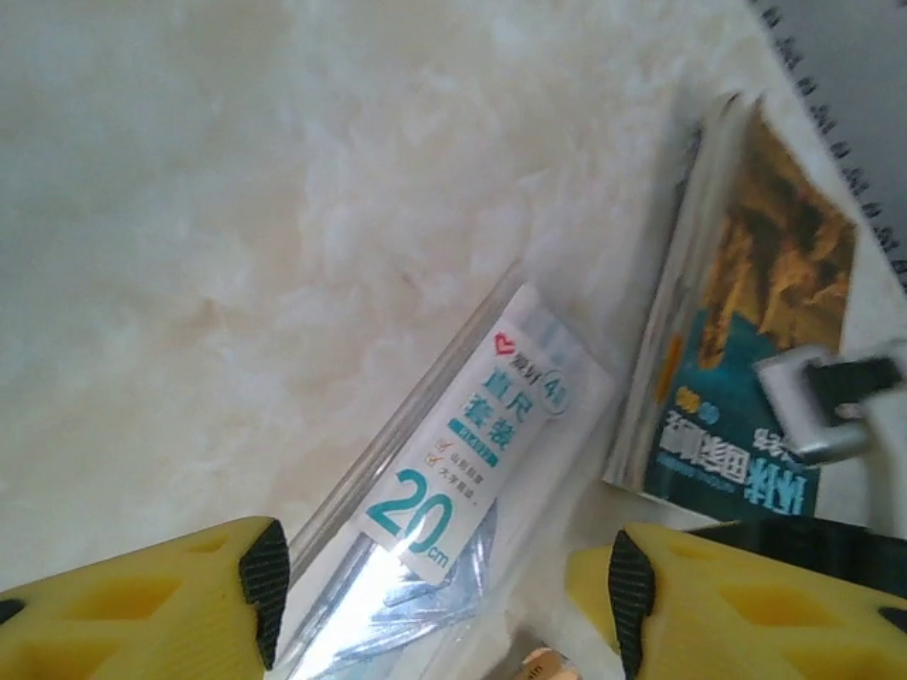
Would the ruler pack at pixel (454, 483) have to shift left in the image to move horizontally toward the teal book at pixel (737, 369)?
(A) yes
(B) no
=> (B) no
If I'm looking into the lens and want the teal book at pixel (737, 369) moved next to the ruler pack at pixel (454, 483), do I move it to my left or right?
(A) right
(B) left
=> (A) right
